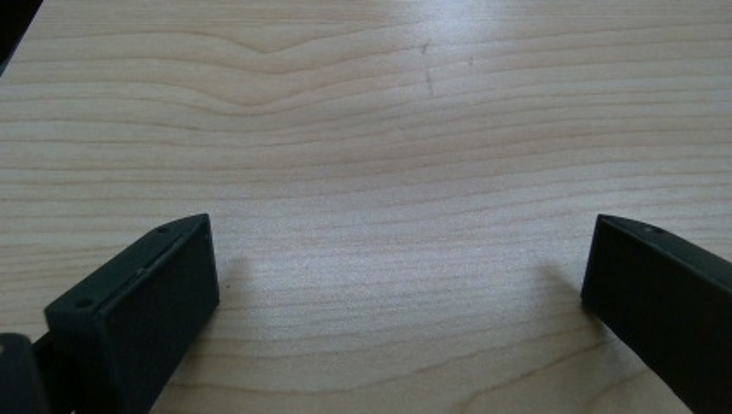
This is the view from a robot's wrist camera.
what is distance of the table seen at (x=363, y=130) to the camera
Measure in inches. About 4.8 inches.
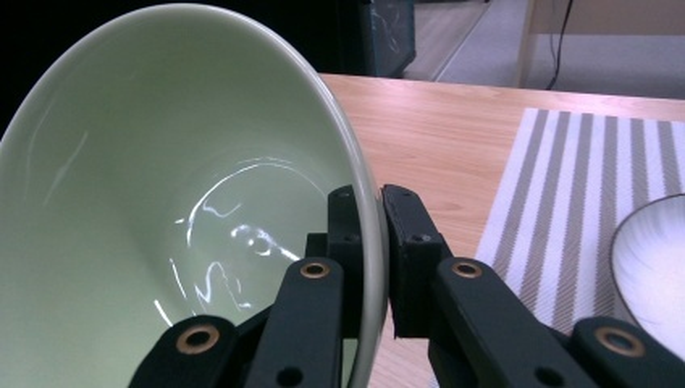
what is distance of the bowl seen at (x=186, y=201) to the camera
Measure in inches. About 6.8 inches.
